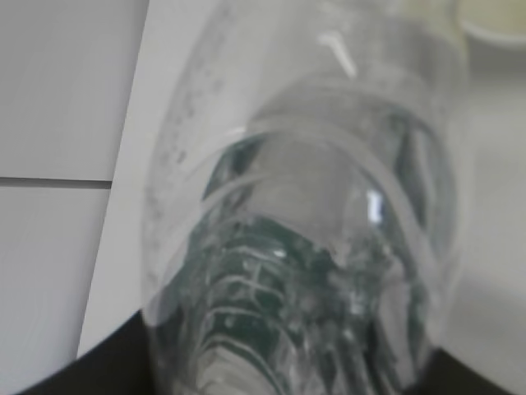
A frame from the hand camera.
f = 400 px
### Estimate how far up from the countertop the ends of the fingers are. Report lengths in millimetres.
110

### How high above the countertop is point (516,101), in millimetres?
0

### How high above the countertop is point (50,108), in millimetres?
68

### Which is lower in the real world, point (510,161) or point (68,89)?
point (510,161)

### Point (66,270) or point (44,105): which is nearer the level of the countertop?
point (66,270)

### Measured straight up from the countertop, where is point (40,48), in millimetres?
83

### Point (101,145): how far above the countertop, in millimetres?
19

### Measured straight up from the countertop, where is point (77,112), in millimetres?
46

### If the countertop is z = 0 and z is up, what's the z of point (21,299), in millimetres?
61

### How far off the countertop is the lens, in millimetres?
204

